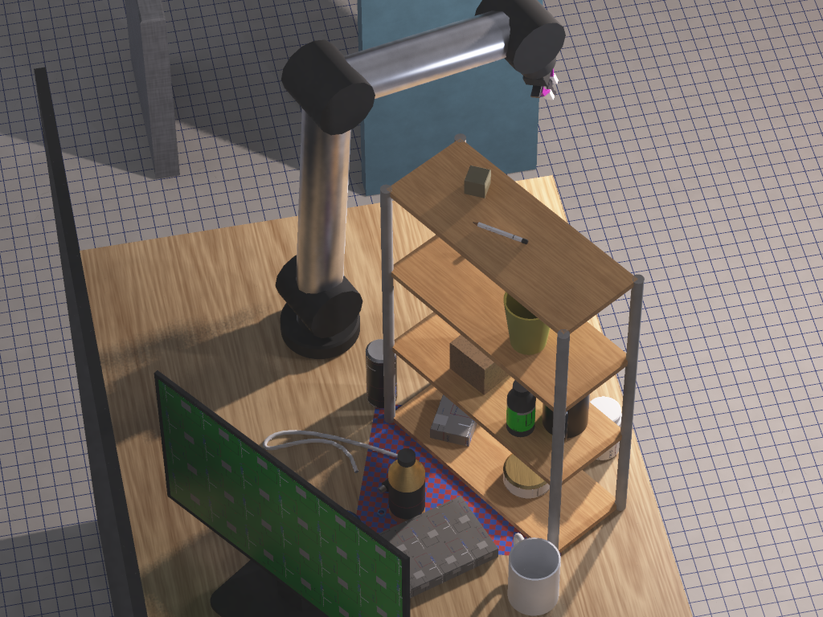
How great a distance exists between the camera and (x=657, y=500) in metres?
6.370

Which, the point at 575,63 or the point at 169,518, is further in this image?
the point at 575,63

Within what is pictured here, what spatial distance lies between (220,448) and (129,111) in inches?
86.06

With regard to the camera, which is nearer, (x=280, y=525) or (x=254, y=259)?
(x=280, y=525)

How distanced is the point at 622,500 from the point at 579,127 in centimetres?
186.3

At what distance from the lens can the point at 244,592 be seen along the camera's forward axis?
5208mm

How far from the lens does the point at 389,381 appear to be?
17.552 ft

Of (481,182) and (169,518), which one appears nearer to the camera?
(481,182)

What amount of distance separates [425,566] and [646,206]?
1832 millimetres

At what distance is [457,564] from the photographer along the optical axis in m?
5.226

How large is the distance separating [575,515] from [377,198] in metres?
1.724

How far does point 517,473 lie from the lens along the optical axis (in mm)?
5314

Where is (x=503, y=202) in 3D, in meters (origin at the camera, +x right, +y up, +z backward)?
(0.144, 0.167, -4.967)

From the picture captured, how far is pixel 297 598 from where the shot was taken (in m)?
5.161

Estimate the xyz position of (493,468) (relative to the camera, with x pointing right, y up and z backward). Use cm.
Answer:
(14.0, -27.2, -536.4)

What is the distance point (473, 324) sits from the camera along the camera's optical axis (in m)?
5.062

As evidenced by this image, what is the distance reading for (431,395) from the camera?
5.464 metres

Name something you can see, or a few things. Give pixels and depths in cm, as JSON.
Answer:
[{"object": "block", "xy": [477, 181], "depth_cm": 494.8}, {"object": "mug", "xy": [533, 575], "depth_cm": 523.4}]
